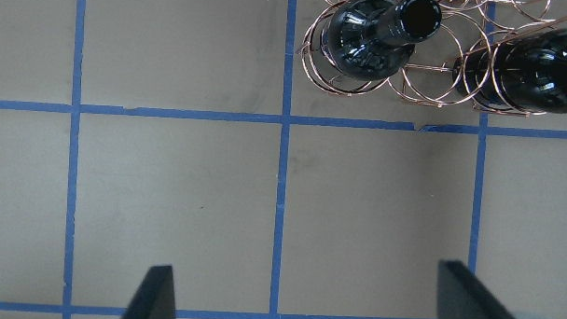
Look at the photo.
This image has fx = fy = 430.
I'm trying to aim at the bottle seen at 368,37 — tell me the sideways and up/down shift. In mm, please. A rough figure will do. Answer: Right: 60 mm, up: 95 mm
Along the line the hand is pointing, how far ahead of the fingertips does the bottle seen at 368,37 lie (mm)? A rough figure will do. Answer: Approximately 173 mm
